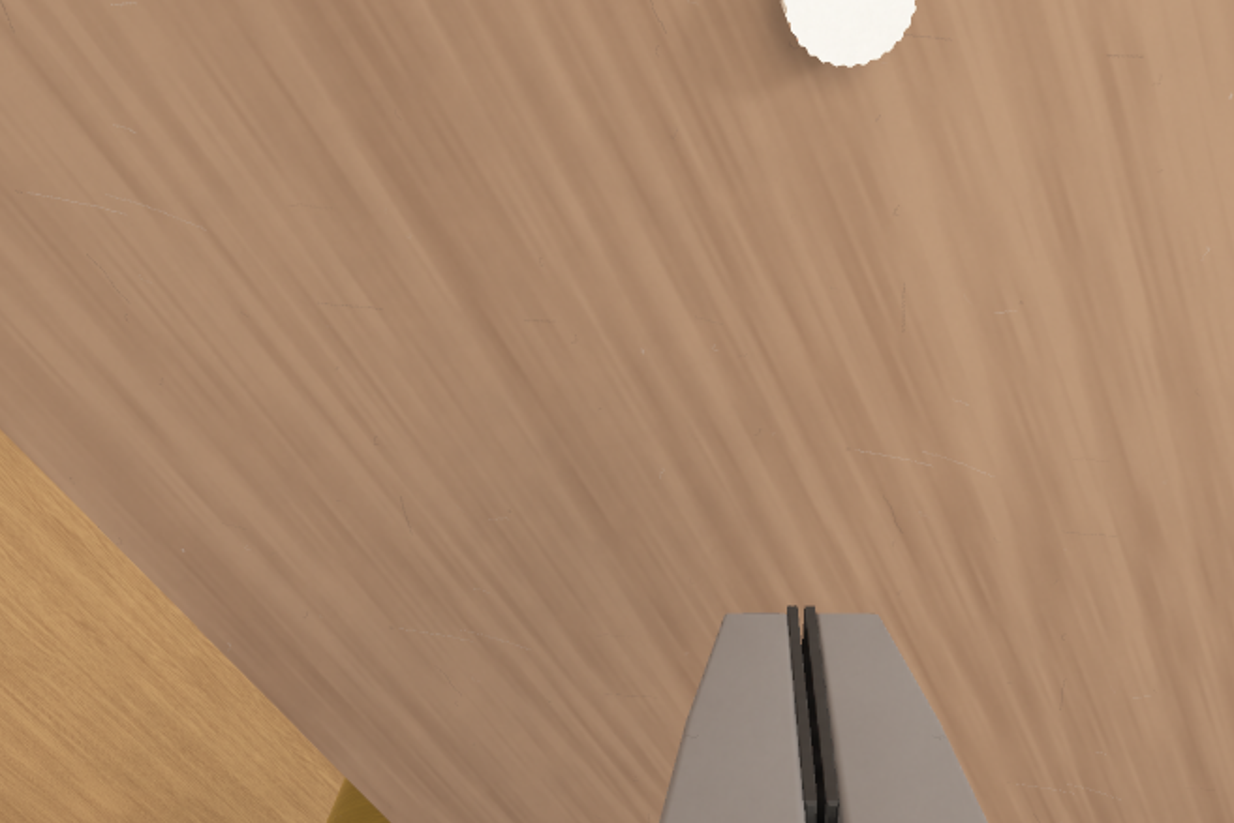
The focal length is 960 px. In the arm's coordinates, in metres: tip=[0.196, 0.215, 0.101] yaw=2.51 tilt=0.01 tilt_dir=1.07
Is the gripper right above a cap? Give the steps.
Cap: pixel (848, 8)
Going straight down, the gripper lands at: (756, 215)
Offset right in the image ≈ 0.019 m
Offset up in the image ≈ 0.057 m
Image right, in the arm's axes = (cos(yaw), sin(yaw)) = (cos(2.51), sin(2.51)) = (-0.807, 0.590)
Image up, in the arm's axes = (-sin(yaw), cos(yaw)) = (-0.590, -0.807)
Move = offset right × image right + offset up × image up = 0.019 × (-0.807, 0.590) + 0.057 × (-0.590, -0.807) = (-0.049, -0.035) m
Target = tip + move = (0.196, 0.215) + (-0.049, -0.035) = (0.147, 0.180) m
Length of the move = √((-0.049)² + (-0.035)²) = 0.060 m
Lined up (within 0.02 m)? 0.060 ≥ 0.02, so no
